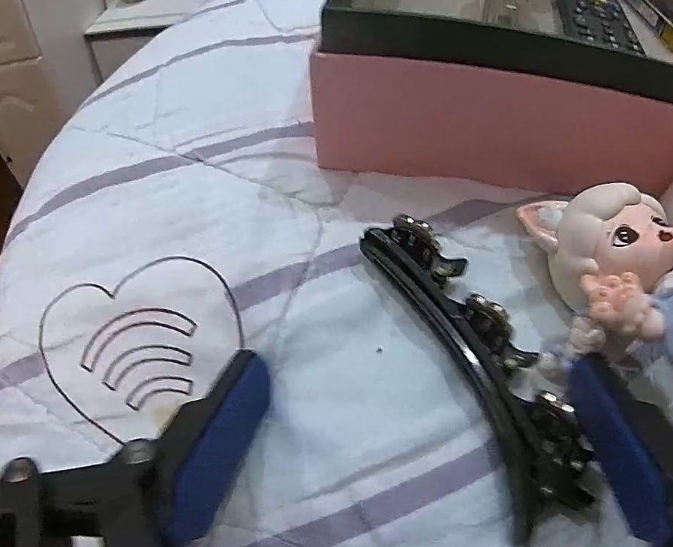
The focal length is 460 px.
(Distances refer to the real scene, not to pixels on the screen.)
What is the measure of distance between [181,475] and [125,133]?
0.467 ft

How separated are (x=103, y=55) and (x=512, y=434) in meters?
1.061

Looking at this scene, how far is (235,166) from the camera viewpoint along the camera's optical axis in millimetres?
155

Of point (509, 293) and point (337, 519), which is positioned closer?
point (337, 519)

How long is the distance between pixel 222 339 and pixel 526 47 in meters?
0.115

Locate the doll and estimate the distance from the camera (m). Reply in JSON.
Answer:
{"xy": [644, 282], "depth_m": 0.096}

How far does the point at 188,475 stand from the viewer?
0.247 feet

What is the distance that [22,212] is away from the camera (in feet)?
0.503

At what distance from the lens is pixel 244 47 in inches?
7.78

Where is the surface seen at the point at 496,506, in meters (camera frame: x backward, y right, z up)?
(-0.095, 0.035, -0.056)

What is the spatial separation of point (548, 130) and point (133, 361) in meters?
0.140

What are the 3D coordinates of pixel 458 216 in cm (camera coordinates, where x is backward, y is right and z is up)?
(-14.2, 3.8, 1.8)

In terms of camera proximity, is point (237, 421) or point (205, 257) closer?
point (237, 421)

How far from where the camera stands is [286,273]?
0.434ft

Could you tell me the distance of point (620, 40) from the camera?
174 mm

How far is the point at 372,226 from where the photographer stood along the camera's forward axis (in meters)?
0.141

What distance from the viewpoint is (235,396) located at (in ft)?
0.317

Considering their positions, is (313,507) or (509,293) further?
(509,293)

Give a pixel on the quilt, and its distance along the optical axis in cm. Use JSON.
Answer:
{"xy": [141, 160], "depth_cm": 15.8}

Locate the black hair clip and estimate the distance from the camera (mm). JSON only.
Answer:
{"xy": [488, 362], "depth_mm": 108}
